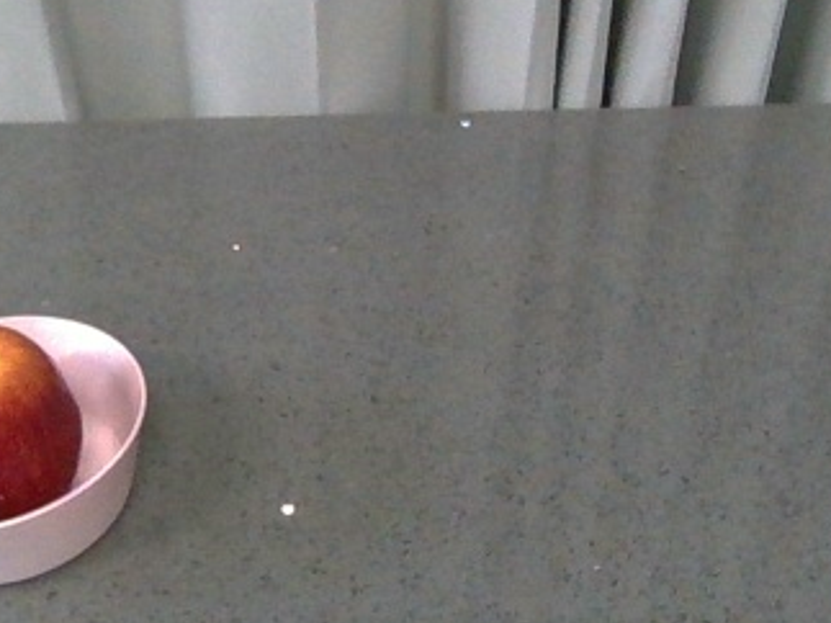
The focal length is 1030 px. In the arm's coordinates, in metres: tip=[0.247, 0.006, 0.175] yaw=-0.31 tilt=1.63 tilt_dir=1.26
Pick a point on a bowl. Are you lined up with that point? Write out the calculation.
Bowl: at (34, 541)
Spot straight below the gripper: below the picture
Error right in the picture ≈ -0.116 m
Error up in the picture ≈ 0.194 m
Picture right, in the arm's axes = (cos(yaw), sin(yaw)) = (cos(-0.31), sin(-0.31)) = (0.952, -0.305)
Picture up, in the arm's axes = (-sin(yaw), cos(yaw)) = (0.305, 0.952)
Move = error right * picture right + error up * picture up = -0.116 * (0.952, -0.305) + 0.194 * (0.305, 0.952) = (-0.051, 0.220) m
Goal = tip + move = (0.247, 0.006) + (-0.051, 0.220) = (0.196, 0.226) m
Distance to move = sqrt((-0.051)^2 + 0.220^2) = 0.226 m
Lined up (within 0.02 m)? 0.226 >= 0.02, so no
